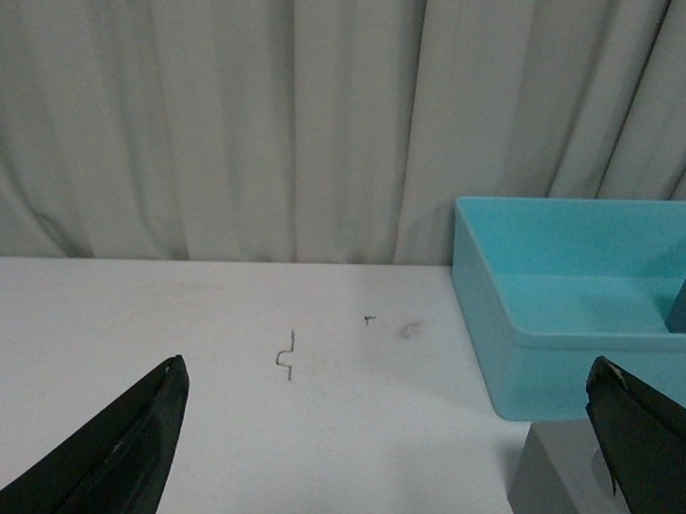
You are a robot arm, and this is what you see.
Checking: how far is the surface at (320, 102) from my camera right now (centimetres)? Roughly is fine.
The camera is 48cm from the surface at (320, 102).
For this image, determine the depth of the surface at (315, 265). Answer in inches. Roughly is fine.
The depth is 24in.
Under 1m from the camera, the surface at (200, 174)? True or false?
true
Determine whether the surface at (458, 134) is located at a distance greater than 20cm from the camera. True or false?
true
